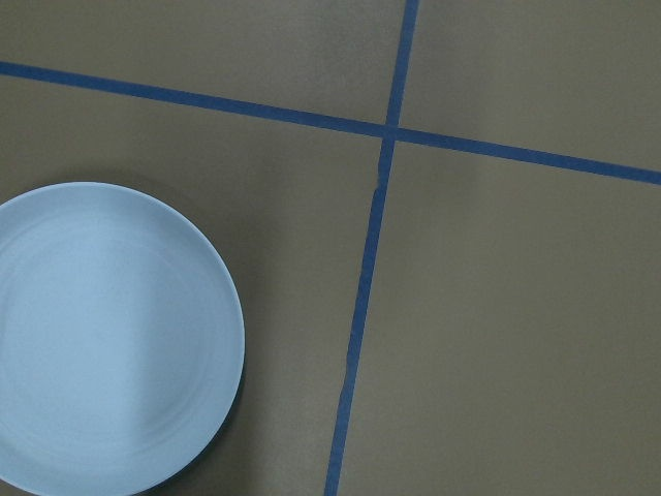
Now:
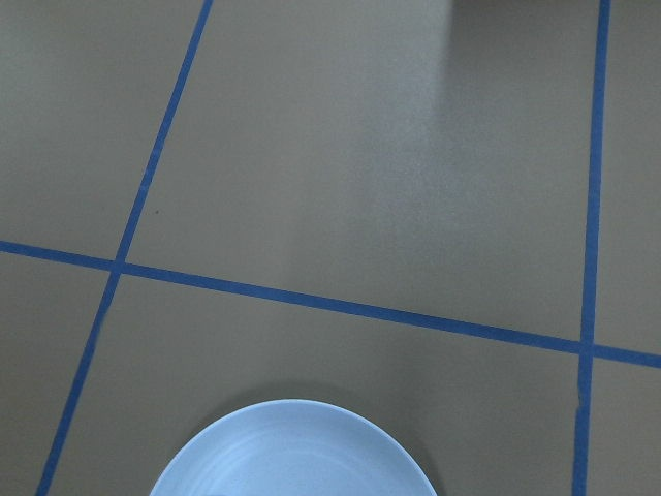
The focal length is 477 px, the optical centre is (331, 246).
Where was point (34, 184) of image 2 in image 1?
out of view
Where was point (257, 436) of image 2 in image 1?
[54, 223]
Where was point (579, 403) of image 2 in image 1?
[378, 185]
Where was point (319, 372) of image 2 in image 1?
[122, 161]
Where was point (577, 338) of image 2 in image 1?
[383, 122]
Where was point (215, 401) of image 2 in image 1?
[12, 193]
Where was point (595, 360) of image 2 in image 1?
[396, 143]
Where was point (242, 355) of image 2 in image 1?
[37, 146]
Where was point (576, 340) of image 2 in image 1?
[382, 124]
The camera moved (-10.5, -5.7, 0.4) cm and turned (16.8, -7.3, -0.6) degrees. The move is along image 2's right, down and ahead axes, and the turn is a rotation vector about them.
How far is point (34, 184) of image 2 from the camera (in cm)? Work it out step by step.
In image 1: out of view, so can't triangulate
Depth by eye ≈ 46.9 cm
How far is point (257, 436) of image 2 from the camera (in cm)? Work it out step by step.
In image 1: (54, 223)
Lens distortion: small
Without the rotation = (54, 223) rotated by (-16.8, 7.3, 0.6) degrees = (124, 360)
Parallax in x = 124 - 257 = -133 px
Pixels from centre = 124 - 331 = -207 px
Depth = (focal length × move right - pixels from centre × move ahead) / parallax = (477 × (-10.5) - (-207) × 0.4) / (-133) = (-5008.5 - (-82.8)) / (-133) = -4925.7 / (-133) = 37.0 cm
